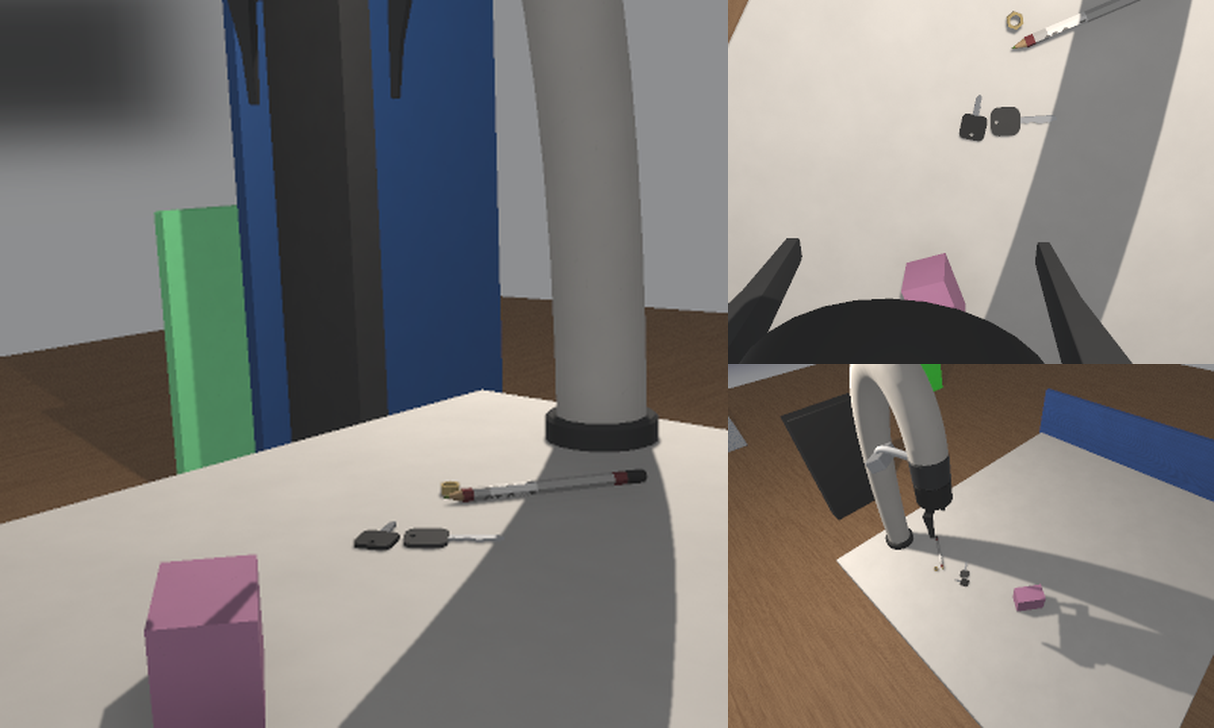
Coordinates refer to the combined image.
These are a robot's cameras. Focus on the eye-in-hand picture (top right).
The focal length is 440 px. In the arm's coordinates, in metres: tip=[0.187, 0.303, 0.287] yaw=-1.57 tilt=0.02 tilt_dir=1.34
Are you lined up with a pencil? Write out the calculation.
Pencil: pixel (1103, 10)
Spot straight below the gripper: (943, 82)
Offset right in the picture ~ 0.131 m
Offset up in the picture ~ 0.064 m
Picture right, in the arm's axes = (cos(yaw), sin(yaw)) = (cos(-1.57), sin(-1.57)) = (0.001, -1.000)
Picture up, in the arm's axes = (-sin(yaw), cos(yaw)) = (1.000, 0.001)
Move = offset right * picture right + offset up * picture up = 0.131 * (0.001, -1.000) + 0.064 * (1.000, 0.001) = (0.064, -0.131) m
New position = tip + move = (0.187, 0.303) + (0.064, -0.131) = (0.251, 0.172) m
Distance to move = sqrt(0.064**2 + (-0.131)**2) = 0.146 m
Lined up (within 0.02 m)? 0.146 >= 0.02, so no
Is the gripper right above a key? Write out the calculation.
Key: pixel (973, 124)
Spot straight below the gripper: (943, 82)
Offset right in the picture ~ 0.029 m
Offset up in the picture ~ -0.037 m
Picture right, in the arm's axes = (cos(yaw), sin(yaw)) = (cos(-1.57), sin(-1.57)) = (0.001, -1.000)
Picture up, in the arm's axes = (-sin(yaw), cos(yaw)) = (1.000, 0.001)
Move = offset right * picture right + offset up * picture up = 0.029 * (0.001, -1.000) + (-0.037) * (1.000, 0.001) = (-0.037, -0.029) m
New position = tip + move = (0.187, 0.303) + (-0.037, -0.029) = (0.150, 0.274) m
Distance to move = sqrt((-0.037)**2 + (-0.029)**2) = 0.047 m
Lined up (within 0.02 m)? 0.047 >= 0.02, so no
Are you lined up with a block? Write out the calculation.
Block: pixel (932, 283)
Spot straight below the gripper: (943, 82)
Offset right in the picture ~ -0.007 m
Offset up in the picture ~ -0.187 m
Picture right, in the arm's axes = (cos(yaw), sin(yaw)) = (cos(-1.57), sin(-1.57)) = (0.001, -1.000)
Picture up, in the arm's axes = (-sin(yaw), cos(yaw)) = (1.000, 0.001)
Move = offset right * picture right + offset up * picture up = -0.007 * (0.001, -1.000) + (-0.187) * (1.000, 0.001) = (-0.187, 0.007) m
New position = tip + move = (0.187, 0.303) + (-0.187, 0.007) = (0.000, 0.310) m
Distance to move = sqrt((-0.187)**2 + 0.007**2) = 0.187 m
Lined up (within 0.02 m)? 0.187 >= 0.02, so no
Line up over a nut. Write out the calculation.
Nut: pixel (1020, 24)
Spot straight below the gripper: (943, 82)
Offset right in the picture ~ 0.064 m
Offset up in the picture ~ 0.053 m
Picture right, in the arm's axes = (cos(yaw), sin(yaw)) = (cos(-1.57), sin(-1.57)) = (0.001, -1.000)
Picture up, in the arm's axes = (-sin(yaw), cos(yaw)) = (1.000, 0.001)
Move = offset right * picture right + offset up * picture up = 0.064 * (0.001, -1.000) + 0.053 * (1.000, 0.001) = (0.053, -0.064) m
New position = tip + move = (0.187, 0.303) + (0.053, -0.064) = (0.240, 0.239) m
Distance to move = sqrt(0.053**2 + (-0.064)**2) = 0.083 m
Already lined up (within 0.02 m)? 0.083 >= 0.02, so no
